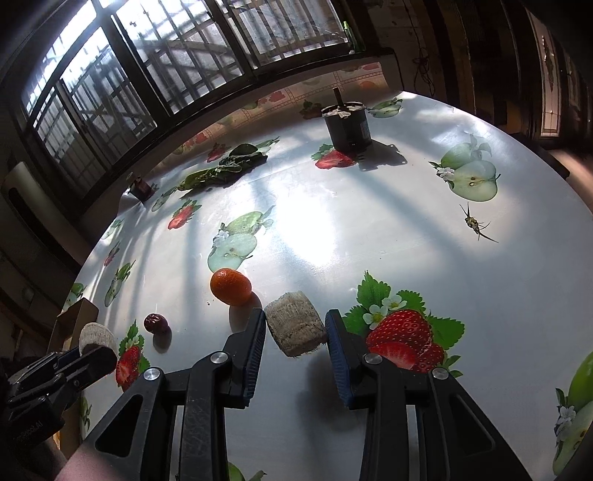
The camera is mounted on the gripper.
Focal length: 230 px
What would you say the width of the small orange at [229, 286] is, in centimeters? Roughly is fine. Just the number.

3

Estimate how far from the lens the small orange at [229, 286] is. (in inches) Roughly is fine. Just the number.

7

